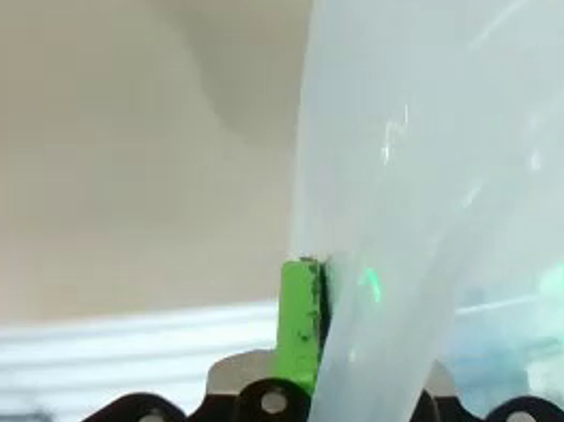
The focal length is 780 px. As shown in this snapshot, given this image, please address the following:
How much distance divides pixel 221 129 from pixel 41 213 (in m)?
0.07

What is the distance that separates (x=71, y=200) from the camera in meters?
0.26

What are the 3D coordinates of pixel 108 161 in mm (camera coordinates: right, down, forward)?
(-58, -16, 253)

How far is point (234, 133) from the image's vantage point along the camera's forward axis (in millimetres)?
255

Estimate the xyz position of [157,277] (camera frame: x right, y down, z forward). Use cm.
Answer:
(-4.7, 2.6, 29.5)

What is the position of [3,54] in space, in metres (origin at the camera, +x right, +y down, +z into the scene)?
(-0.083, -0.045, 0.218)

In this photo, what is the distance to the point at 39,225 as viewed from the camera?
0.873ft

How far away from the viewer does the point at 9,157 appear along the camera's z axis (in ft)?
0.80

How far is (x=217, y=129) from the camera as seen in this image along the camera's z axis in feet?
0.83

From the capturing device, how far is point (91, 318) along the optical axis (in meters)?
0.30

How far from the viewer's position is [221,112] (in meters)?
0.25

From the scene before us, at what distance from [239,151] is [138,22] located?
60 millimetres

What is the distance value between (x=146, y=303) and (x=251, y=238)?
5.1 cm

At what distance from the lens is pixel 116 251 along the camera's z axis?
0.924 ft

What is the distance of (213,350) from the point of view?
0.55 m
